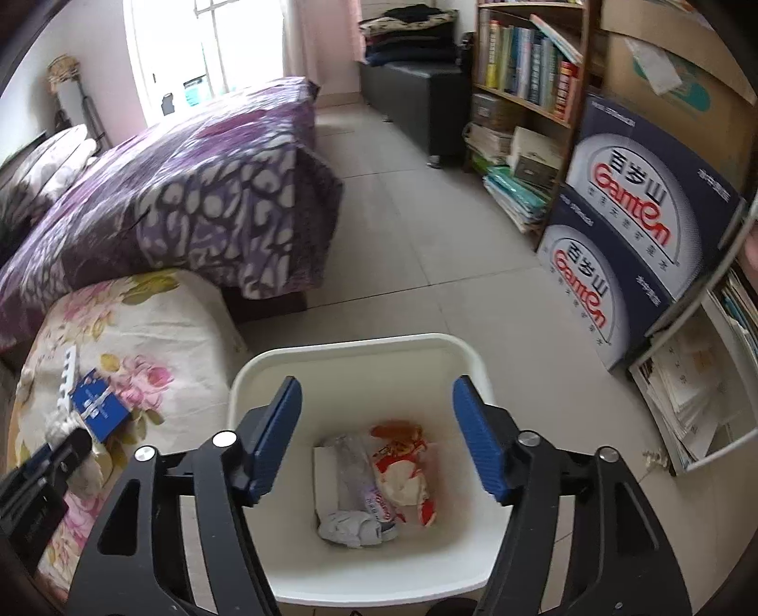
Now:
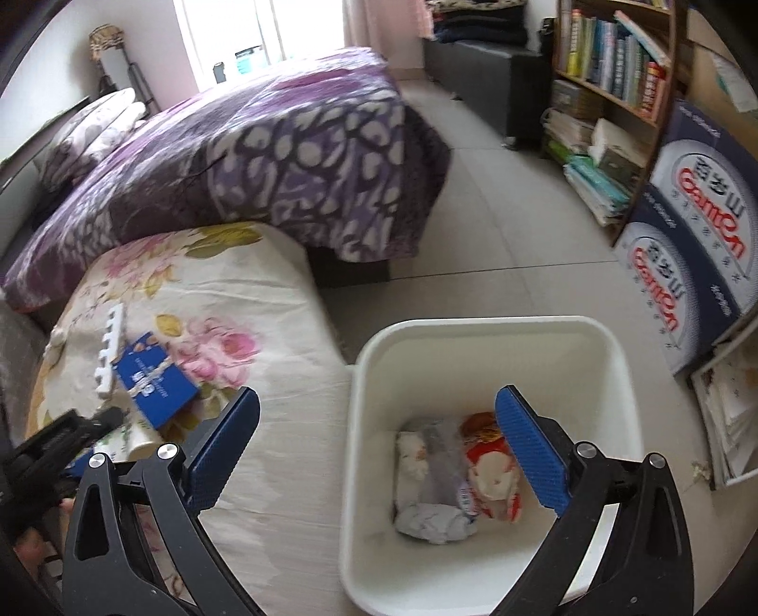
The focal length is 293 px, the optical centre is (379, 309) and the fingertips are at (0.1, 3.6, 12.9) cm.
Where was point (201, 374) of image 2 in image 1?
[132, 400]
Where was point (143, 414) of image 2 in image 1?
[92, 432]
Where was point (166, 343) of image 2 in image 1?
[108, 377]
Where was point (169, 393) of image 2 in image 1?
[109, 415]
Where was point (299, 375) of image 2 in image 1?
[196, 397]
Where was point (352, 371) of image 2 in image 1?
[230, 394]
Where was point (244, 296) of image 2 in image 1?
[163, 336]
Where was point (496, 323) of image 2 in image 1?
[362, 346]
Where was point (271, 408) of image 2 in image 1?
[177, 423]
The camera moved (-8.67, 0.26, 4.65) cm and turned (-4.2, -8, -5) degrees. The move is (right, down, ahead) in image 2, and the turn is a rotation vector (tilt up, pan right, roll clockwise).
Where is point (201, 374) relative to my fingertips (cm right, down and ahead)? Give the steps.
Match in image 1: (132, 400)
Lens distortion: too large to triangulate
Depth ≈ 21.5 cm
Right of the camera ≈ -15.4 cm
Down from the camera ≈ 5.6 cm
From the fingertips = (right, down, depth) − fingertips = (-15.4, 5.6, 21.5) − (0.1, 3.6, 12.9) = (-15.5, 2.0, 8.6) cm
Between the fingers? no
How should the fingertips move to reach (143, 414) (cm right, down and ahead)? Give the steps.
Match in image 1: (92, 432)
Lens distortion: too large to triangulate
Depth ≈ 16.0 cm
Right of the camera ≈ -18.3 cm
Down from the camera ≈ 8.2 cm
From the fingertips = (right, down, depth) − fingertips = (-18.3, 8.2, 16.0) − (0.1, 3.6, 12.9) = (-18.4, 4.6, 3.1) cm
Between the fingers? no
